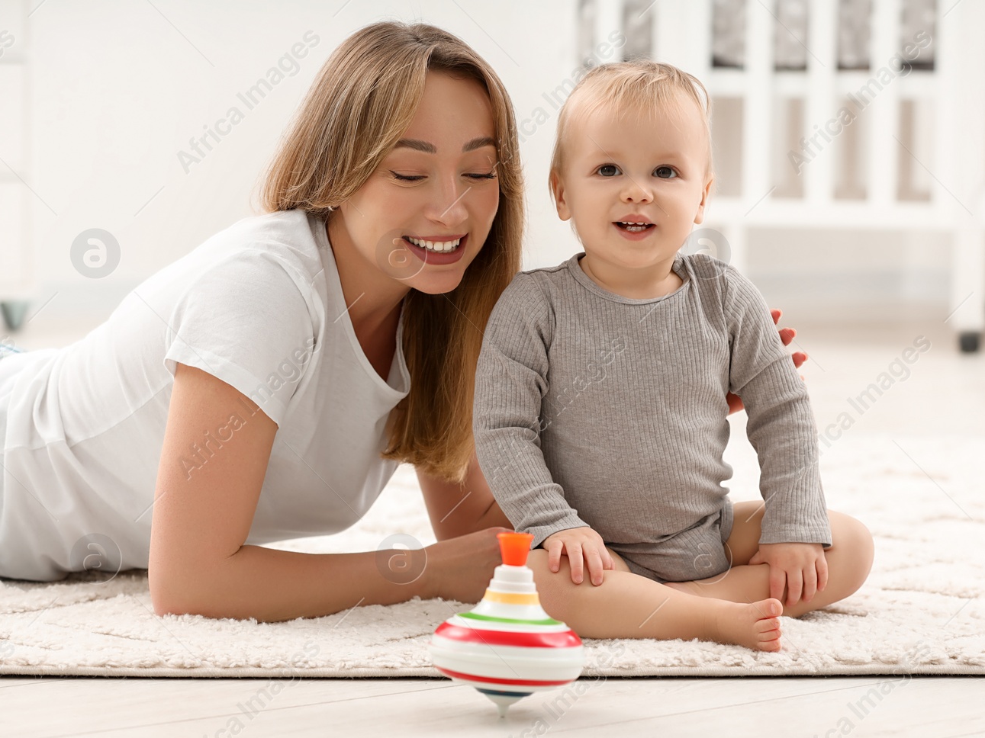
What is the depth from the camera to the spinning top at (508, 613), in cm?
224.1
